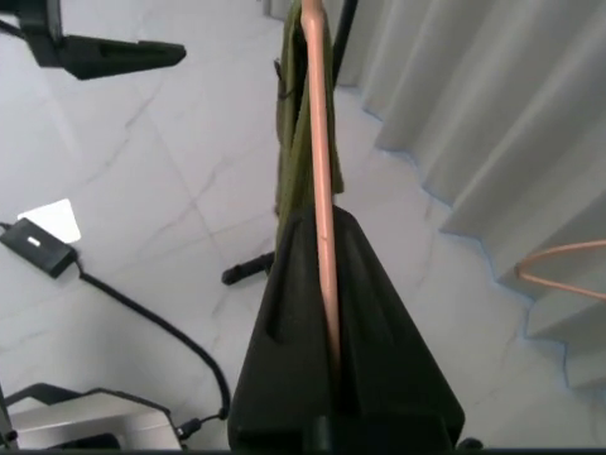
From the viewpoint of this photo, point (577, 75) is 89.6 cm away.
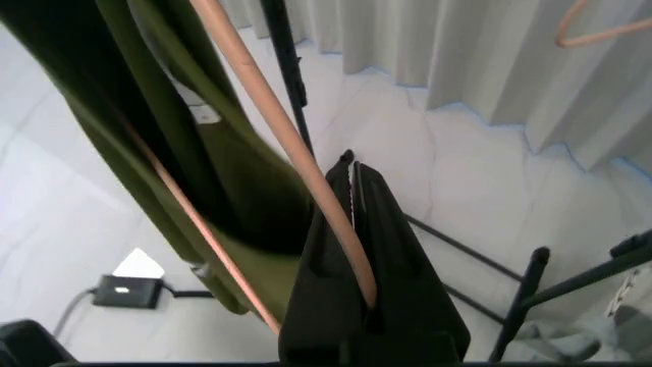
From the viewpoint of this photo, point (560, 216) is 103.3 cm away.
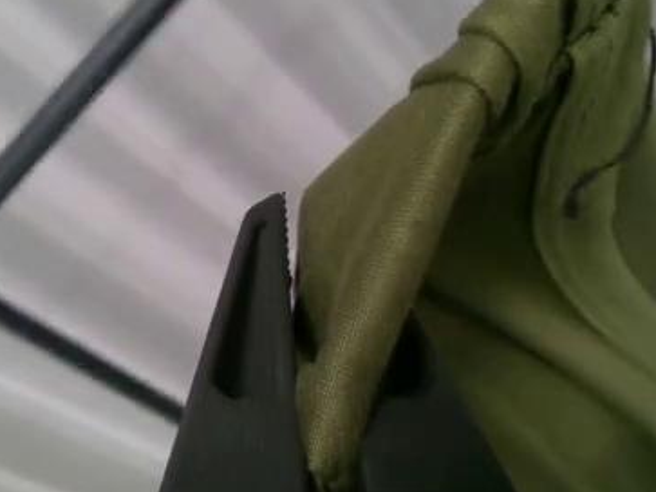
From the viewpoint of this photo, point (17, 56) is 83.1 cm away.
